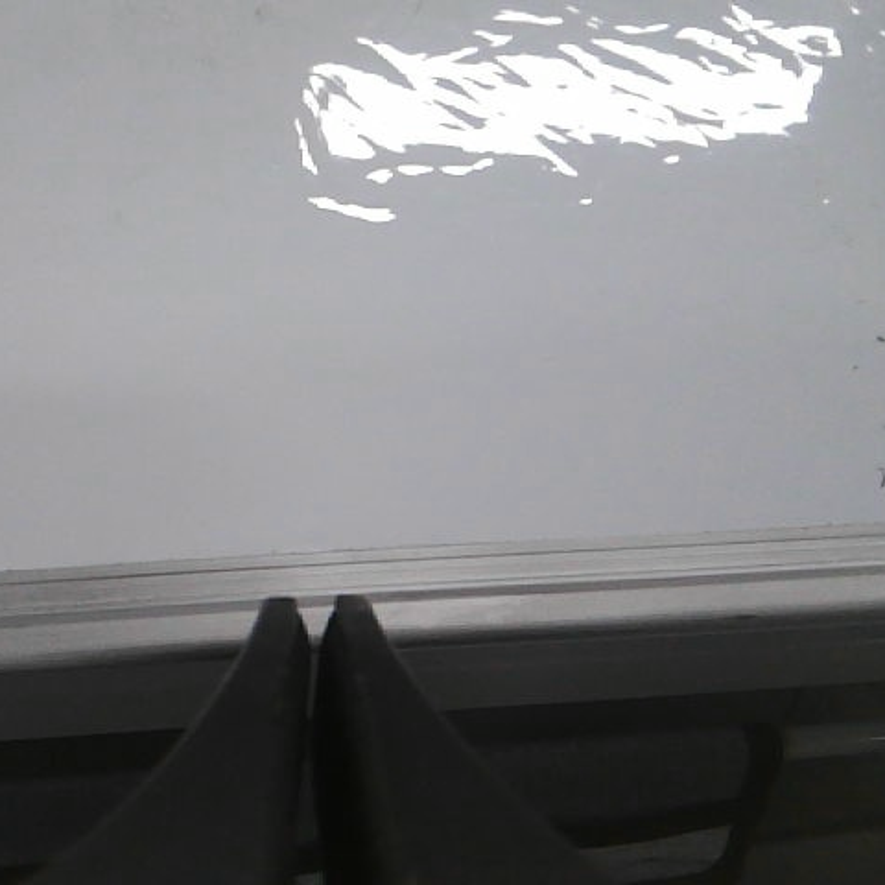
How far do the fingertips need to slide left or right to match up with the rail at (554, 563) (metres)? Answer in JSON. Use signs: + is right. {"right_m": 0.051}
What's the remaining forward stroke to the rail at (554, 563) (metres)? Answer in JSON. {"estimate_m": 0.068}
